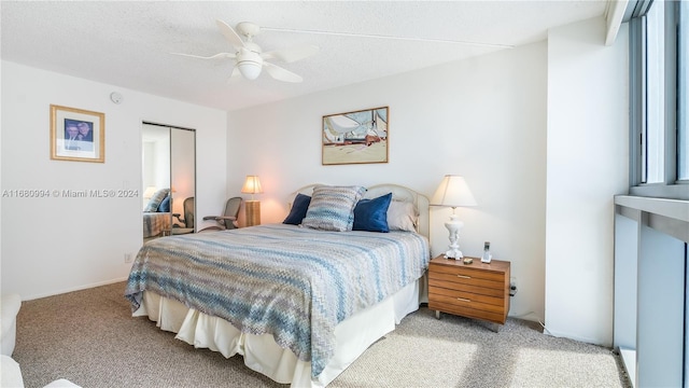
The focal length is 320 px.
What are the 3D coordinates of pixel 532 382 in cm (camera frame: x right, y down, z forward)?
(115, 115, 193)

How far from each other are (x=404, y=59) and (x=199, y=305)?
112 inches

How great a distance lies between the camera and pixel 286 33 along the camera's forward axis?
2.59 metres

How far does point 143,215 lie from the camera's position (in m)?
4.34

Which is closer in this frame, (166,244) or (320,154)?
(166,244)

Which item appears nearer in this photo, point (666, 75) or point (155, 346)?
point (666, 75)

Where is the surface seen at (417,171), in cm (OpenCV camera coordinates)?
(79, -24, 344)

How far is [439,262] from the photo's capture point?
2.80 meters

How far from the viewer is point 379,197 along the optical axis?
11.1 ft

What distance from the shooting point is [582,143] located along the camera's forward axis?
244 cm

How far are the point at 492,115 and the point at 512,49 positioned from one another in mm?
613

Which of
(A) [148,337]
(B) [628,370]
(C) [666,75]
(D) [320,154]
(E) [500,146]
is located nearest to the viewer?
(C) [666,75]

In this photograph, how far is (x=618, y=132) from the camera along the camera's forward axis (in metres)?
2.34

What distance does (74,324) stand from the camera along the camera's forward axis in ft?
8.89

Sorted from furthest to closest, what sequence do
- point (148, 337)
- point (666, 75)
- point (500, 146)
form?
point (500, 146) → point (148, 337) → point (666, 75)

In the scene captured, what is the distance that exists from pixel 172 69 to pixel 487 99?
10.7 feet

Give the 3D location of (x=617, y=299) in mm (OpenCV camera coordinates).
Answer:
(2001, 769, 2312)

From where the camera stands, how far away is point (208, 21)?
7.88 feet

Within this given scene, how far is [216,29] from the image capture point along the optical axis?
2535 mm

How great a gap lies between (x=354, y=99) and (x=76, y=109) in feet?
10.7

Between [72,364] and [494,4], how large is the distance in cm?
379

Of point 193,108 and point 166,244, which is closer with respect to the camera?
point 166,244

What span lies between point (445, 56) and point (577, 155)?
1478mm
